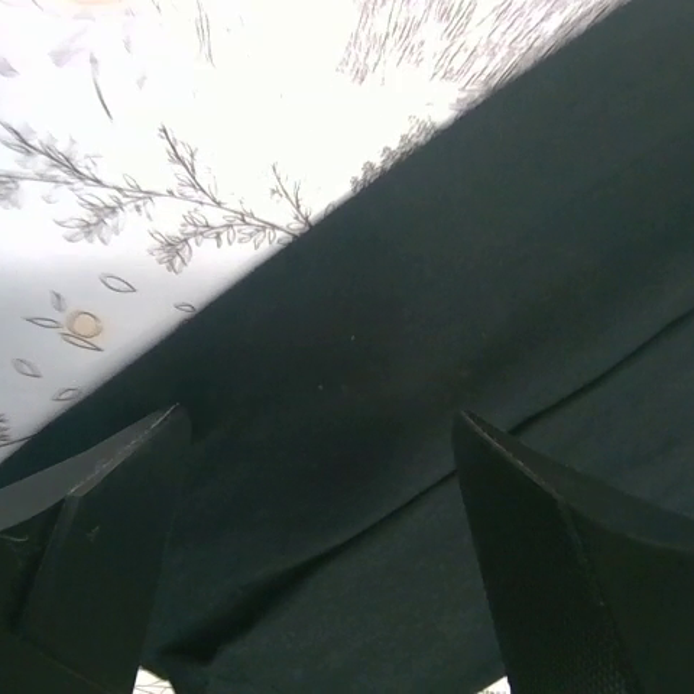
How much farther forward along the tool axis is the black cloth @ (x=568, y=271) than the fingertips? 4.9 cm ahead.
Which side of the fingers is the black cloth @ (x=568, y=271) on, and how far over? That's 7.7 cm to the right.
